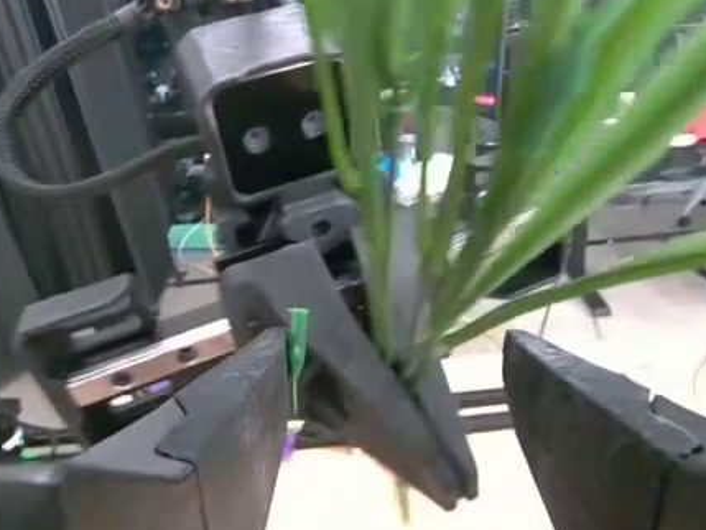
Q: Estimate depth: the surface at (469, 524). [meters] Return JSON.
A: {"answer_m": 0.671}
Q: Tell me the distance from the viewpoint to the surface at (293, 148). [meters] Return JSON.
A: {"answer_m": 0.175}
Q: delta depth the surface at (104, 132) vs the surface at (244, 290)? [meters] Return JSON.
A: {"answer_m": 2.345}
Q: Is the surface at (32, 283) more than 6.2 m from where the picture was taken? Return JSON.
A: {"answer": false}
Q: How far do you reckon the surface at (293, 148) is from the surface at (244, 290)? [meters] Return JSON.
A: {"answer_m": 0.050}
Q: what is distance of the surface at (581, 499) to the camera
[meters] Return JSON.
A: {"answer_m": 0.077}
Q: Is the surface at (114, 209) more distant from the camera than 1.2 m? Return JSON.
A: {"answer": true}
